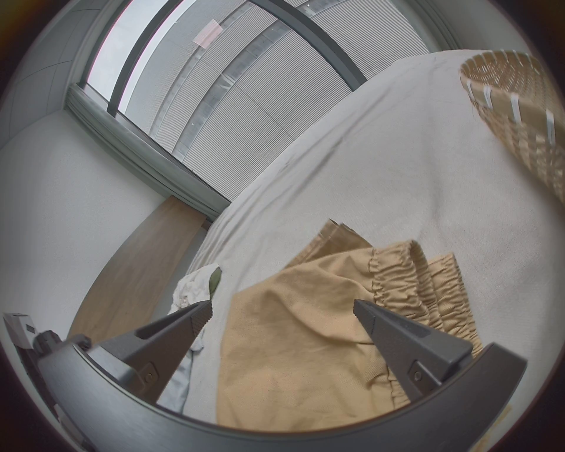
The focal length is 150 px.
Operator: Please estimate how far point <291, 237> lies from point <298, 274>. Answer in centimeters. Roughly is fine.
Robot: 13cm
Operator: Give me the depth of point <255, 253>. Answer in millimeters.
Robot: 326mm
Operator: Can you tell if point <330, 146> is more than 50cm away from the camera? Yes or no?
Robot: no
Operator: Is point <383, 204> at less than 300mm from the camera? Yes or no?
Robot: yes
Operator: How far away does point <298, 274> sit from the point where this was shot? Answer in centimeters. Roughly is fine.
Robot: 13cm
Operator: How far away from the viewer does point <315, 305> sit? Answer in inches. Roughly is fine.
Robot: 4in
